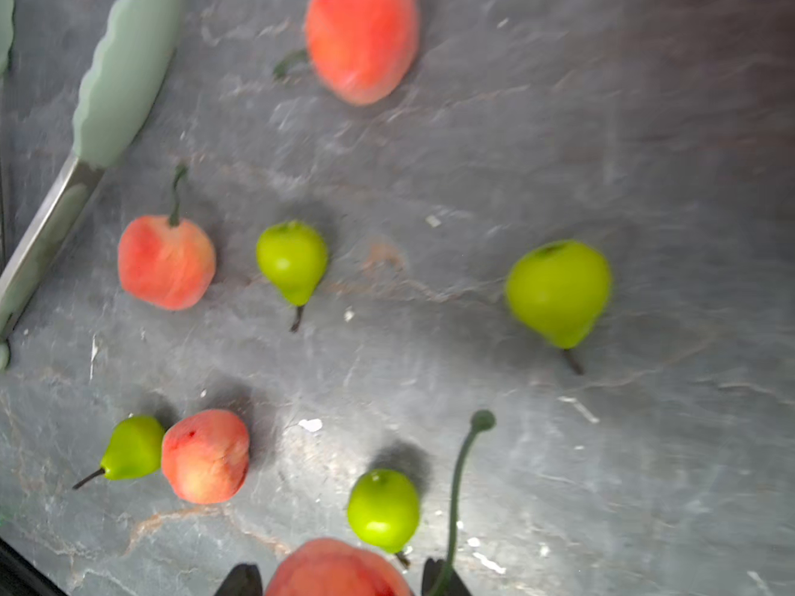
are your jaws left of the green pear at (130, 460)?

no

are your jaws left of the peach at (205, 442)?

no

